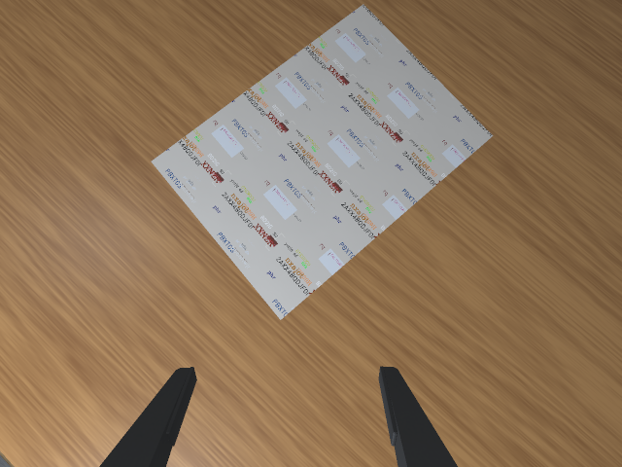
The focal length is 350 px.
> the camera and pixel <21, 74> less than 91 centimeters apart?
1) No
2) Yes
2) Yes
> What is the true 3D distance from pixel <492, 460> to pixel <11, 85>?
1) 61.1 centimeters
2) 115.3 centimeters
1) 61.1 centimeters
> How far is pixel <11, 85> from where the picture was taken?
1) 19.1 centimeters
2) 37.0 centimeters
2) 37.0 centimeters
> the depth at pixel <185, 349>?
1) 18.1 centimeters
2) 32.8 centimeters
2) 32.8 centimeters
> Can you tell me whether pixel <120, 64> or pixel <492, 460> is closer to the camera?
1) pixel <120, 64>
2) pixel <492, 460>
2) pixel <492, 460>
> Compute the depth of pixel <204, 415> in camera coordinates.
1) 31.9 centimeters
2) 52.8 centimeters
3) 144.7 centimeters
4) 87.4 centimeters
1) 31.9 centimeters
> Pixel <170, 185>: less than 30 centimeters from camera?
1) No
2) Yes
1) No
